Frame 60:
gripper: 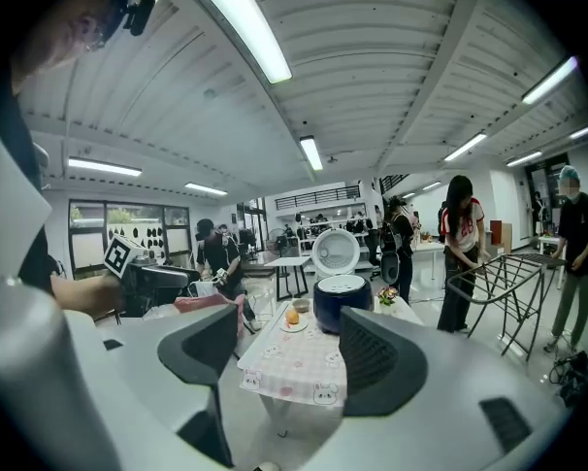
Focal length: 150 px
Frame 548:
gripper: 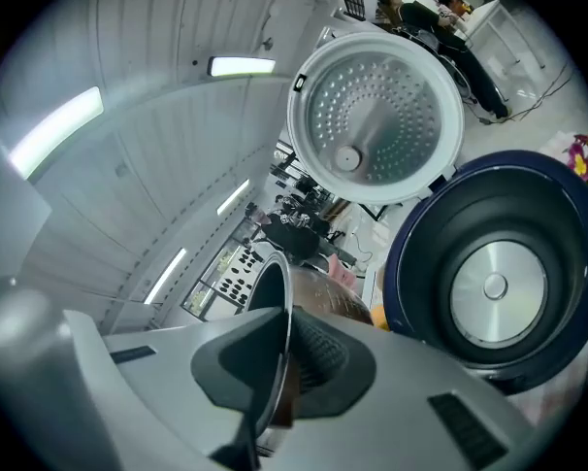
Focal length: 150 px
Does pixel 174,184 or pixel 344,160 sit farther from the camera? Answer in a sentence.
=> Of pixel 174,184 and pixel 344,160, the one with the larger depth is pixel 174,184.
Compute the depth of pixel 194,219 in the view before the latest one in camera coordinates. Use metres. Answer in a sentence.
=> The z-distance from the camera to pixel 194,219 in the view before the latest one is 4.38 m.
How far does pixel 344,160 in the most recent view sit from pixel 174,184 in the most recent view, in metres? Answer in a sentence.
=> Measured point to point, pixel 174,184 in the most recent view and pixel 344,160 in the most recent view are 2.49 m apart.
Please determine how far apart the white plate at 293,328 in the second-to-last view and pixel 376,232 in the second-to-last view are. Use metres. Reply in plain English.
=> Straight-line distance, the white plate at 293,328 in the second-to-last view to pixel 376,232 in the second-to-last view: 3.20 m.
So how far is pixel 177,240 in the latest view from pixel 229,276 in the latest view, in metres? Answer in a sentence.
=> The estimated distance from pixel 229,276 in the latest view to pixel 177,240 in the latest view is 1.92 m.
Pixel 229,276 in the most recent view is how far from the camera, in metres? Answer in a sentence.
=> The camera is separated from pixel 229,276 in the most recent view by 4.04 m.
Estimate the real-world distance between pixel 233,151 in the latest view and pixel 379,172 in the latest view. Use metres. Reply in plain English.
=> Straight-line distance, pixel 233,151 in the latest view to pixel 379,172 in the latest view: 3.32 m.
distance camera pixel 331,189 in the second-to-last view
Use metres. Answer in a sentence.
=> The camera is separated from pixel 331,189 in the second-to-last view by 4.33 m.
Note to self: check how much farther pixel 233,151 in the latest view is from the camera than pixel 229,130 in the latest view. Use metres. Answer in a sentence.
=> Compared with pixel 229,130 in the latest view, pixel 233,151 in the latest view is farther from the lens by 0.55 m.
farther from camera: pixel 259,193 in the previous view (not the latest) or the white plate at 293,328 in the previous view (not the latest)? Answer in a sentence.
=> Comparing how far pixel 259,193 in the previous view (not the latest) and the white plate at 293,328 in the previous view (not the latest) are from the camera, the farther is pixel 259,193 in the previous view (not the latest).
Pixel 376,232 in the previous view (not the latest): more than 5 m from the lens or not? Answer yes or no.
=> No
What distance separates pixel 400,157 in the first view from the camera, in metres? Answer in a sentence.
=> The distance between the lens and pixel 400,157 in the first view is 2.91 m.
